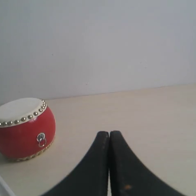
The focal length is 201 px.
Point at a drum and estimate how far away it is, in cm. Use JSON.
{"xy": [22, 130], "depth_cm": 41.2}
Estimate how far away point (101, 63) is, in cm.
67.9
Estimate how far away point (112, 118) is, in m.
0.54
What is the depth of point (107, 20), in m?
0.62
